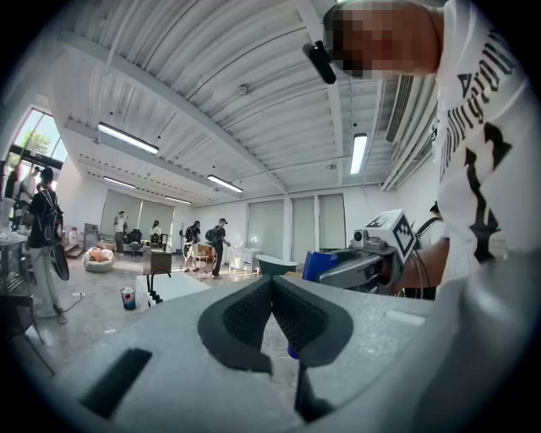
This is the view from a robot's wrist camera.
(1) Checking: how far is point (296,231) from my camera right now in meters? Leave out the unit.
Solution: 4.32
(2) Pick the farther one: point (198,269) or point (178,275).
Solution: point (198,269)
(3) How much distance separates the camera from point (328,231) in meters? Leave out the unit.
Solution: 3.83
